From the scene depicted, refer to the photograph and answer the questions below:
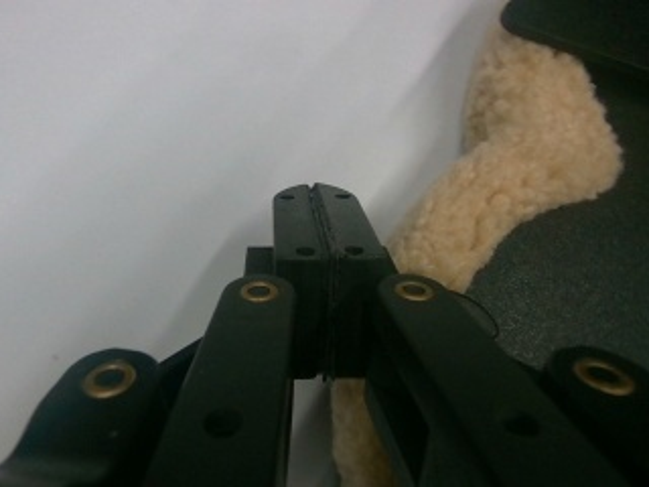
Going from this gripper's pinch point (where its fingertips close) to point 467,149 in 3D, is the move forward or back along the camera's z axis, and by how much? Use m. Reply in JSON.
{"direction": "forward", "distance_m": 0.020}

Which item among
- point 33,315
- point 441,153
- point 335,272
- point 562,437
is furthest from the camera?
point 441,153

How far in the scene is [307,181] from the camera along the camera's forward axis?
125 millimetres

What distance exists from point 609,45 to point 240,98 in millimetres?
113

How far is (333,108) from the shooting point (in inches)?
5.28

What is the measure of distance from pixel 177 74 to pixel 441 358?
11.7 centimetres

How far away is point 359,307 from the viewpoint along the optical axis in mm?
81

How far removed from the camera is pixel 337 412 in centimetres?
9.3

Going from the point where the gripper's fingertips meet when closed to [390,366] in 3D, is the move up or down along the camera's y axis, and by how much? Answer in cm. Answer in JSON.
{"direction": "down", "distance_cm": 2.6}

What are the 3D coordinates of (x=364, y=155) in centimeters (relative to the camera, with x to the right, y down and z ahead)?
(1.1, -2.6, 12.9)

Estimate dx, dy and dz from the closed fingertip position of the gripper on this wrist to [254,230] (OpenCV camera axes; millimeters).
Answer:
(-14, 1, 10)

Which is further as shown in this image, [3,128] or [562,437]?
[3,128]

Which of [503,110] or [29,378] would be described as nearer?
[29,378]

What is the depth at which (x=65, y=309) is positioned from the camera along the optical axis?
4.17 inches

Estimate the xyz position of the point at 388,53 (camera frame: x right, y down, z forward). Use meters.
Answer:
(0.020, -0.061, 0.143)

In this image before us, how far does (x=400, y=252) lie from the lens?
10.5 centimetres

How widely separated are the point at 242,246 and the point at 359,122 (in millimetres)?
52

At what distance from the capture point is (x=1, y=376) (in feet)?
0.325

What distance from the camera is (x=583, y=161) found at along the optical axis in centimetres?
12.0

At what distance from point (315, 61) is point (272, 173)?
0.042 meters

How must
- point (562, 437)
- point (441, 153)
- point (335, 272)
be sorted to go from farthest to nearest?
point (441, 153)
point (335, 272)
point (562, 437)

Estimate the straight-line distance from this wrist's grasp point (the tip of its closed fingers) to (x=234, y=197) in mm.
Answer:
25

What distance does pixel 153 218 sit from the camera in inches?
4.58

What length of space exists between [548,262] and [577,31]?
0.246ft

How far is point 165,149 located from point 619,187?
0.124m

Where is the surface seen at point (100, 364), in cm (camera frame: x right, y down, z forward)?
(-3.1, 1.7, 5.9)
